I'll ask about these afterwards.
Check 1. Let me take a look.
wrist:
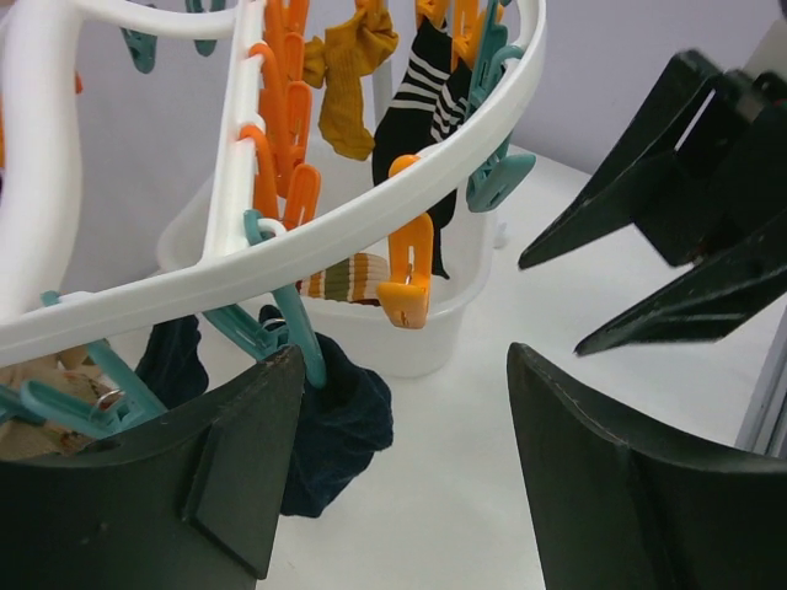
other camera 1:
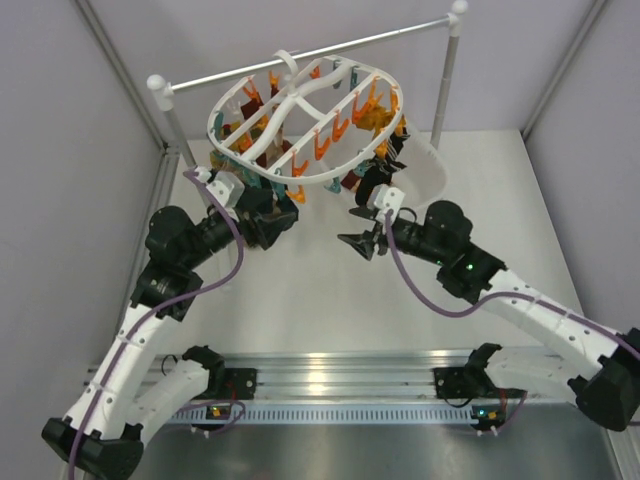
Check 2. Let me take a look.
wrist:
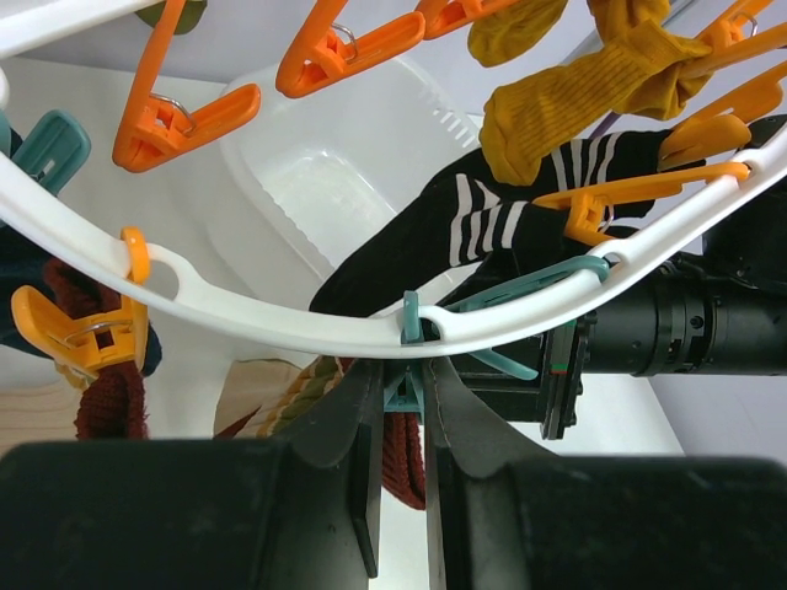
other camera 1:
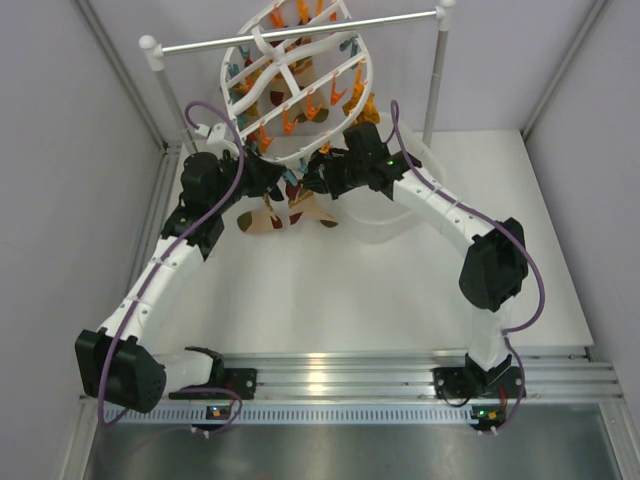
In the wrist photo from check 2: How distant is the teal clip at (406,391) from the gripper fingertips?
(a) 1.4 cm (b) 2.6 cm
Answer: a
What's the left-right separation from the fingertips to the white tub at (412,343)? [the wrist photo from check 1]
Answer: 1.0 cm to the right
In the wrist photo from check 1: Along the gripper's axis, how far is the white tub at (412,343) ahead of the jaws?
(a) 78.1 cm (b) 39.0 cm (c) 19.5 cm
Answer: c
